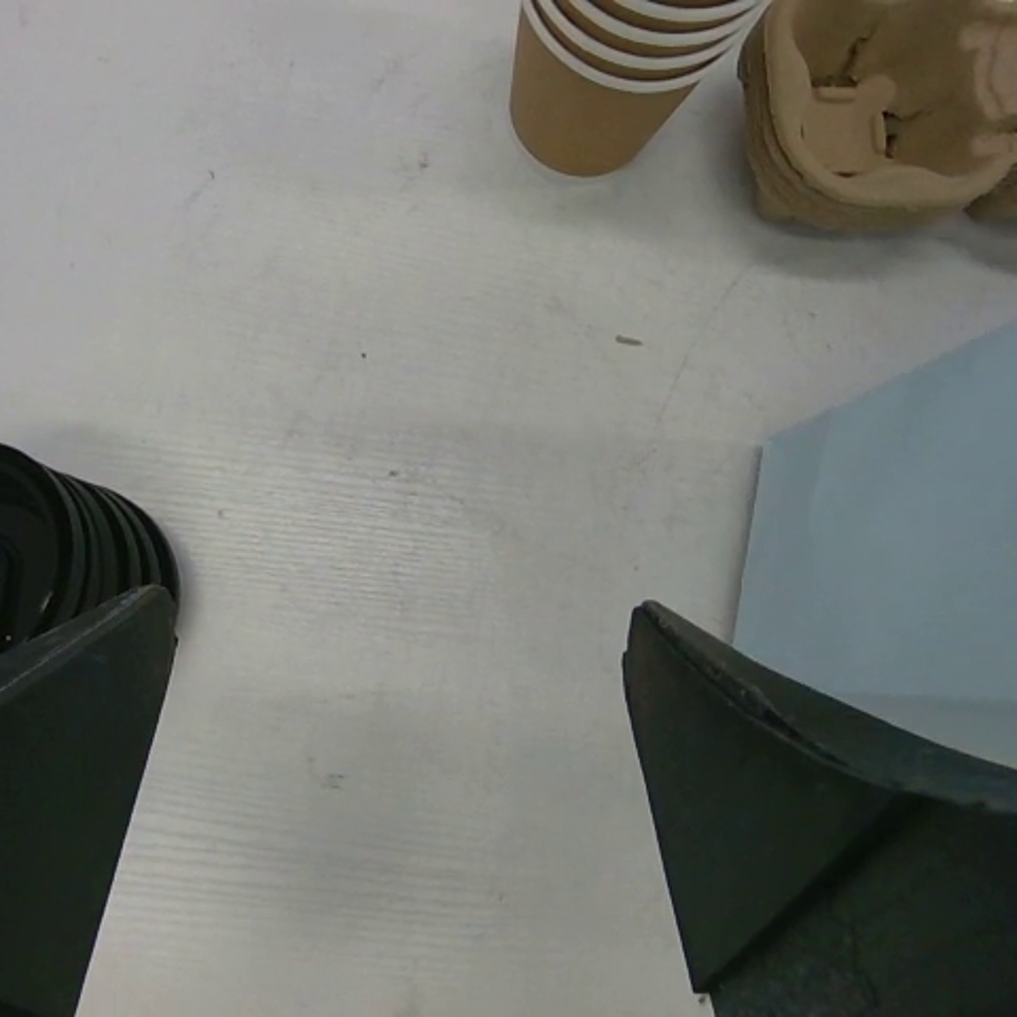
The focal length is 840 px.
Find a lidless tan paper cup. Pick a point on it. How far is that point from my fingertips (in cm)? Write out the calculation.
Where the fingertips would meet: at (395, 614), depth ≈ 14.9 cm
Lidless tan paper cup: at (585, 121), depth ≈ 33.0 cm
Ahead = object depth - fingertip depth = 33.0 - 14.9 = 18.1 cm
Right of the fingertips ≈ 7.0 cm
Down from the fingertips ≈ -17.5 cm
Distance = √(ahead² + right² + down²) = √(18.1² + 7.0² + (-17.5)²) = 26.1 cm
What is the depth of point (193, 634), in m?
0.344
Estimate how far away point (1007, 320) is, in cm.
39.5
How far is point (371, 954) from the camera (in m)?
0.332
